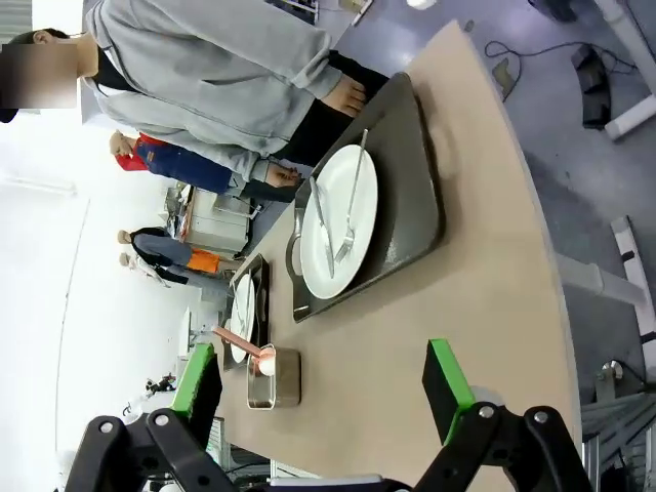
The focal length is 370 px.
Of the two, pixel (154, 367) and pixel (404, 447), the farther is pixel (154, 367).
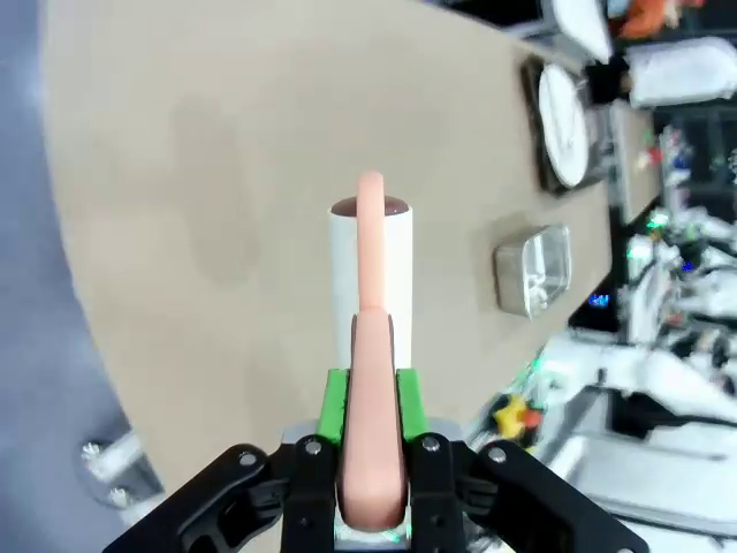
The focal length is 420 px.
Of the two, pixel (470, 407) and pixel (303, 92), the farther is pixel (470, 407).
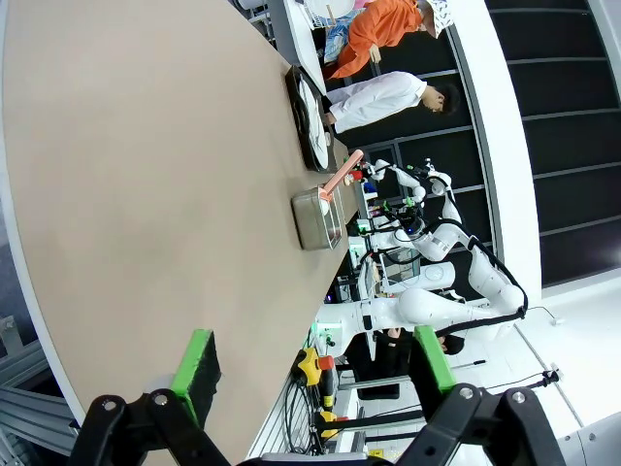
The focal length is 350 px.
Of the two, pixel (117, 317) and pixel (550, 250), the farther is pixel (550, 250).
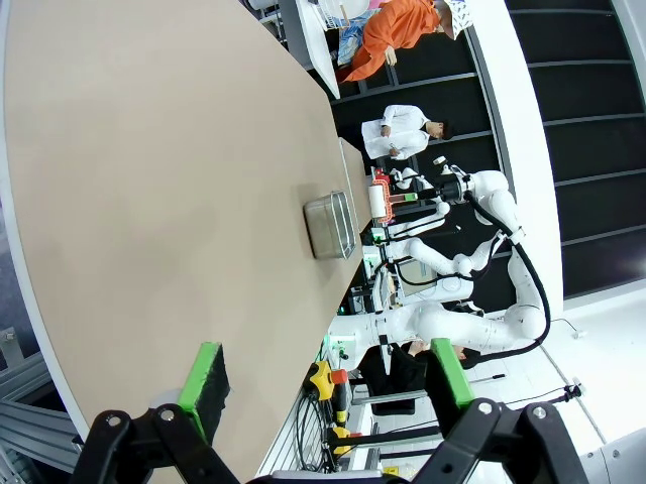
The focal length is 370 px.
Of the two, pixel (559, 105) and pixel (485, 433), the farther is pixel (559, 105).
